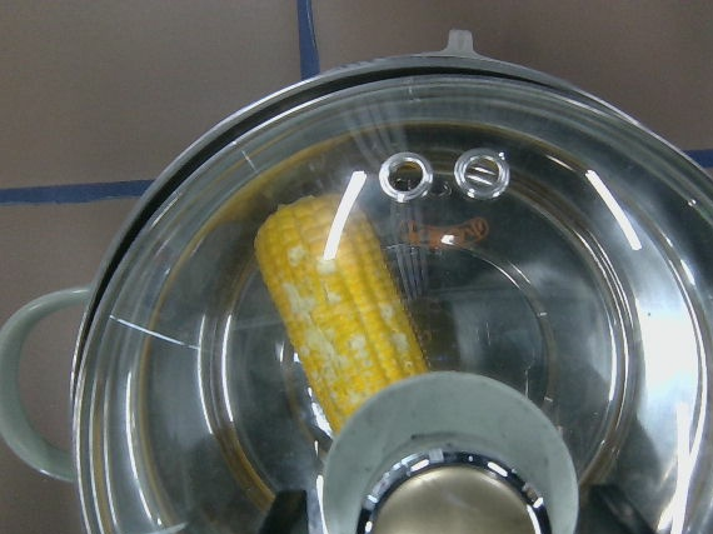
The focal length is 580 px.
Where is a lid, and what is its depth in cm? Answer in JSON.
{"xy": [220, 394], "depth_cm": 23.7}
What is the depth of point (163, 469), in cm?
21.1
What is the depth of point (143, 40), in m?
0.309
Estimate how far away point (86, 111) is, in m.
0.314
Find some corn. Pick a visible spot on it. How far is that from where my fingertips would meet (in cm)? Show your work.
Where the fingertips would meet: at (445, 509), depth ≈ 16.0 cm
Corn: at (338, 300), depth ≈ 22.5 cm
Forward = object depth - fingertip depth = 22.5 - 16.0 = 6.5 cm
Right of the fingertips ≈ -3.7 cm
Down from the fingertips ≈ -5.7 cm
Distance = √(forward² + right² + down²) = √(6.5² + (-3.7)² + (-5.7)²) = 9.4 cm
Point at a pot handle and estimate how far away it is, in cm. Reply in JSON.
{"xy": [48, 459], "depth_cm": 20.6}
